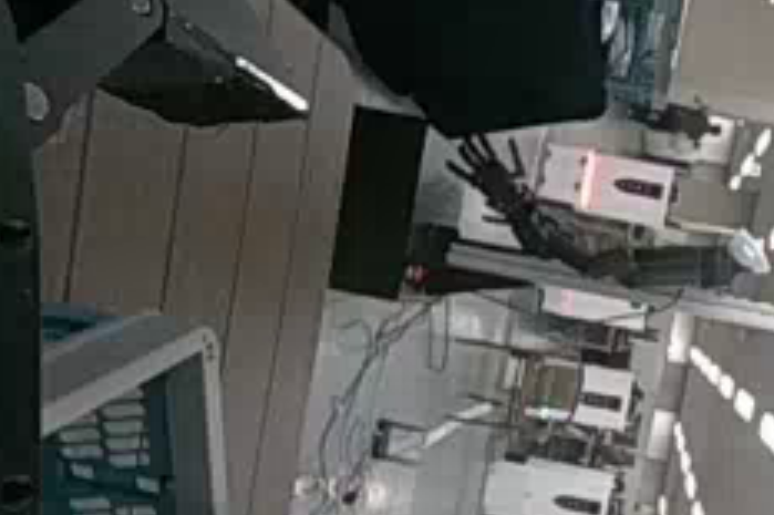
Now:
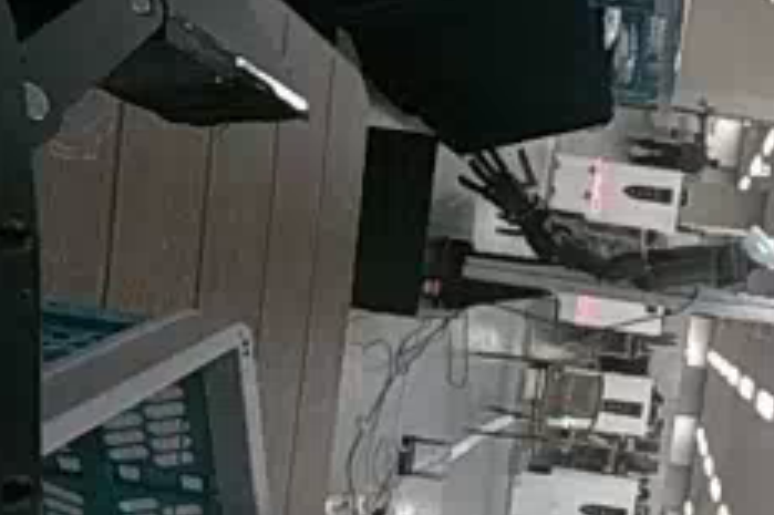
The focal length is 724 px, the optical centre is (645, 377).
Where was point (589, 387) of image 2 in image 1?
[569, 378]
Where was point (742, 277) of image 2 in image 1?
[727, 279]
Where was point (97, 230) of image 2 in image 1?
[62, 214]
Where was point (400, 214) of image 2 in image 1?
[385, 197]
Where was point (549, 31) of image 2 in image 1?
[546, 21]
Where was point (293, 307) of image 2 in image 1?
[267, 296]
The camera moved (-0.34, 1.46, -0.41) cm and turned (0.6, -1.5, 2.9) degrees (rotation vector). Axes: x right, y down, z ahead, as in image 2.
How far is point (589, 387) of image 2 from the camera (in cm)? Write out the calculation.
Match in image 1: (569, 378)
Lens distortion: small
Corrected for the turn = (569, 378) rotated by (-0.6, 1.5, -2.9) degrees = (588, 389)
Disparity in y = 389 - 387 = 2 px, too small to triangulate
Depth: about 503.0 cm
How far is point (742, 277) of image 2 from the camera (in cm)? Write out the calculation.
Match in image 1: (727, 279)
Lens distortion: small
Corrected for the turn = (727, 279) rotated by (-0.6, 1.5, -2.9) degrees = (741, 282)
Disparity in y = 282 - 277 = 5 px, too small to triangulate
Depth: about 231.8 cm
